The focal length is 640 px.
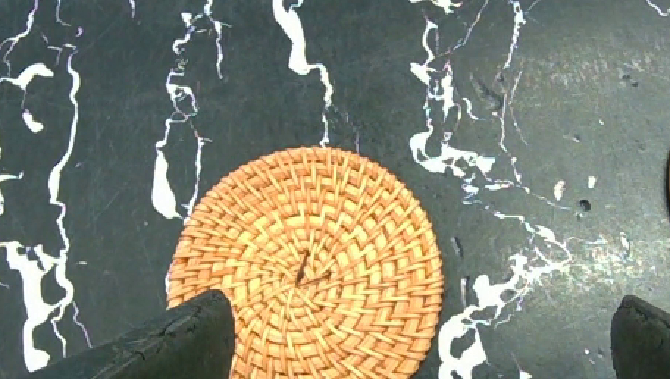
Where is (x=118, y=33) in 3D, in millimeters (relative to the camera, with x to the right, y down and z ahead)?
(-85, -62, 273)

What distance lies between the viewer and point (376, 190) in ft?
0.73

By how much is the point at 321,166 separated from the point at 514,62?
0.08 metres

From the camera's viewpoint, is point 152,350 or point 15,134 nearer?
point 152,350

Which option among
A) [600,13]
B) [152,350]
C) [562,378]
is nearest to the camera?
[152,350]

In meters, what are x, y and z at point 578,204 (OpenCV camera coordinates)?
(0.084, 0.005, 0.210)

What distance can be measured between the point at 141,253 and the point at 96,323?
3.0cm

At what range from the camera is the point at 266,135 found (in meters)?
0.24

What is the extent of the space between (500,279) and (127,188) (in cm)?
14.3

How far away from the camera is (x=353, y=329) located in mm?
211

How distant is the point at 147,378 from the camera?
107 millimetres

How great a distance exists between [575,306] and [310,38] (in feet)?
0.46

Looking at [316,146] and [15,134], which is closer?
[316,146]

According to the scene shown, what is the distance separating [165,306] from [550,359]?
0.448 feet

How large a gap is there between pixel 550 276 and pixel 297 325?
0.09m

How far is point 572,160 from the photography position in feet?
0.71

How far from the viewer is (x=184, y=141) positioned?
25.3 centimetres

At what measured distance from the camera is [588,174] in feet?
0.70

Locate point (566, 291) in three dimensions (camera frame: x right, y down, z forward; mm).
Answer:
(78, 34, 203)

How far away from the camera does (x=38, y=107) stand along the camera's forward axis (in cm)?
27.2

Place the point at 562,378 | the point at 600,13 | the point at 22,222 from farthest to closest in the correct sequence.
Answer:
1. the point at 22,222
2. the point at 600,13
3. the point at 562,378

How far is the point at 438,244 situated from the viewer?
218mm

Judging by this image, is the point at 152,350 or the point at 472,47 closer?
the point at 152,350
